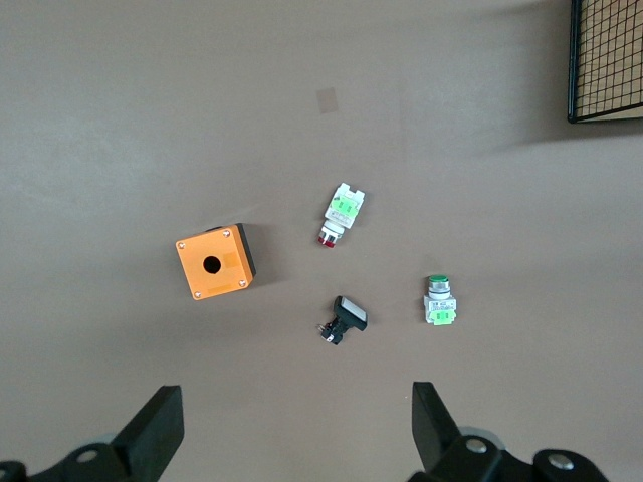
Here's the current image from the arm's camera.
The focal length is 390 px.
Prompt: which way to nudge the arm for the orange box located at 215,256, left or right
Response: left

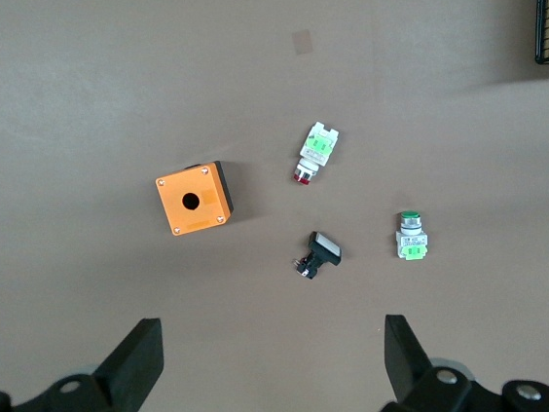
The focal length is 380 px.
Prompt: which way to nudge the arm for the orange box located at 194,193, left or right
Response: left

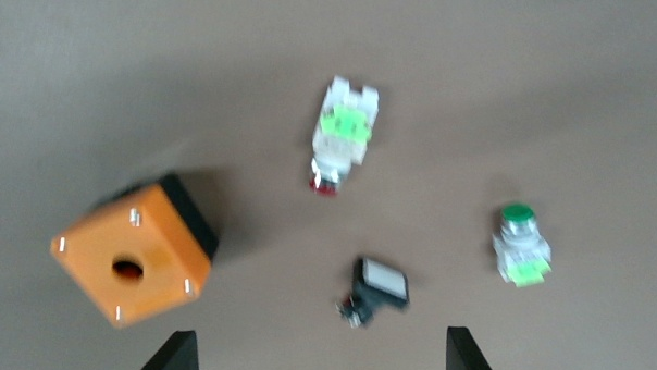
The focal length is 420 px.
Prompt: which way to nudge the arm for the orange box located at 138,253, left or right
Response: left

